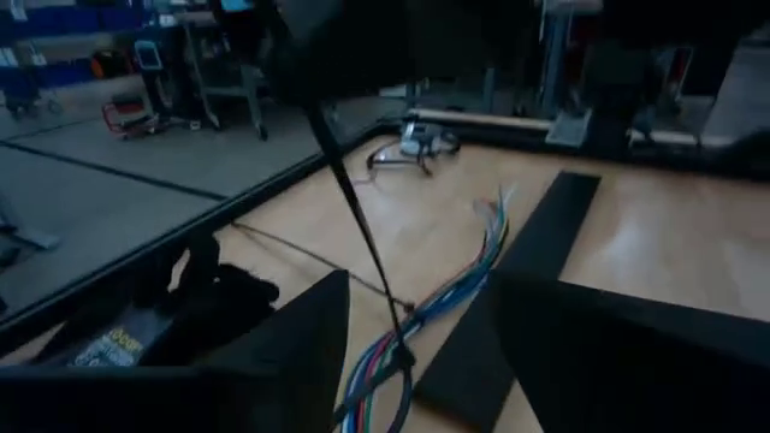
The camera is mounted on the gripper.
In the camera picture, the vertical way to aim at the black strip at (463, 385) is down.
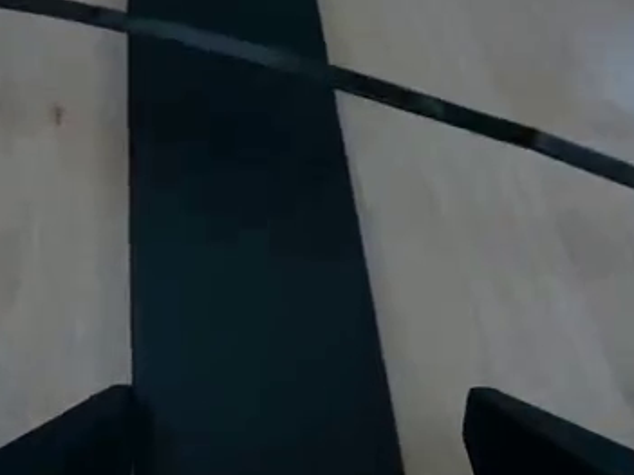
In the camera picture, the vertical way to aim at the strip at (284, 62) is up.
